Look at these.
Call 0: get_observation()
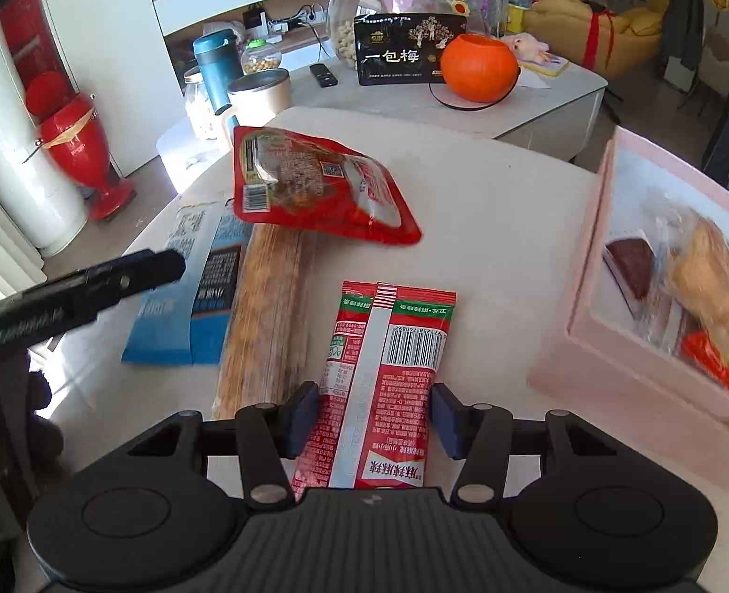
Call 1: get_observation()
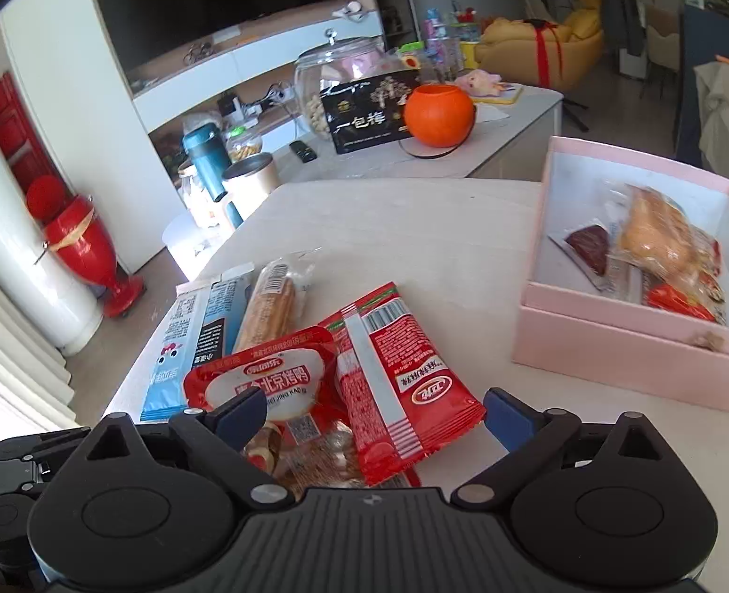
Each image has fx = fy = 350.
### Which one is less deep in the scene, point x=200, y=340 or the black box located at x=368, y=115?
point x=200, y=340

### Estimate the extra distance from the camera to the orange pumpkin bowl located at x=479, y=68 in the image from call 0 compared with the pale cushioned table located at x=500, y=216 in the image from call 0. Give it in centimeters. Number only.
27.7

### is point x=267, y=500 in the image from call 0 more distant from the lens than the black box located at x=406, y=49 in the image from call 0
No.

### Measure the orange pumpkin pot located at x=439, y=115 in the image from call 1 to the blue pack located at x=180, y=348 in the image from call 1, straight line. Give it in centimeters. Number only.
62.2

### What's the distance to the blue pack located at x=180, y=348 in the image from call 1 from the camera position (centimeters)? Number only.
26.0

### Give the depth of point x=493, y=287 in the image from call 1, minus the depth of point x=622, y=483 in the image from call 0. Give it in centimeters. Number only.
20.0

